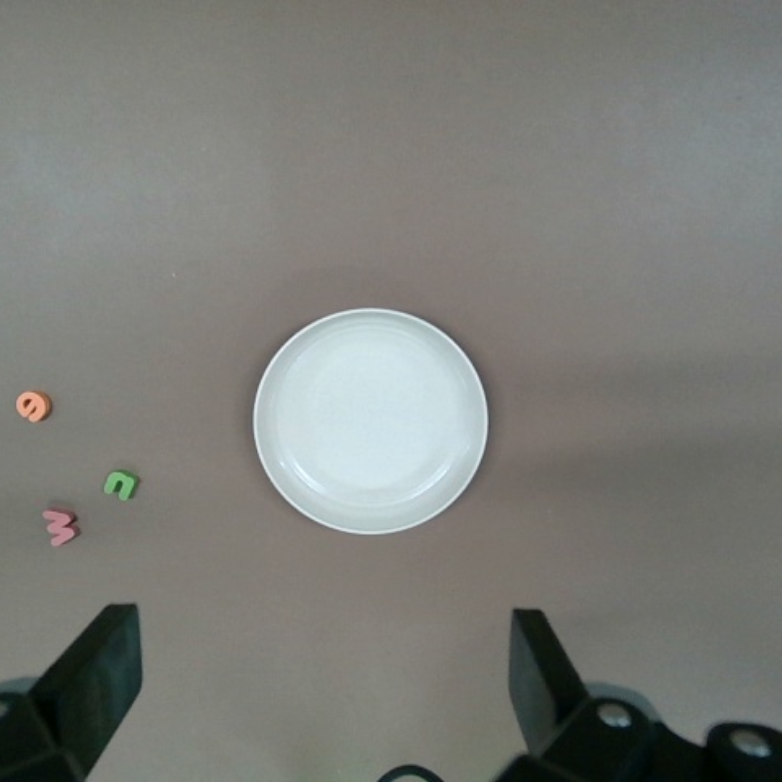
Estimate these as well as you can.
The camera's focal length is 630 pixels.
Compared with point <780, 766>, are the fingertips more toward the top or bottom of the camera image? top
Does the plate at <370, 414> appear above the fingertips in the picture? yes
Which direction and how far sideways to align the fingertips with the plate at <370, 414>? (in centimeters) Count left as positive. -1.3
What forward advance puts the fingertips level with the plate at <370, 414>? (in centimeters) 39.3
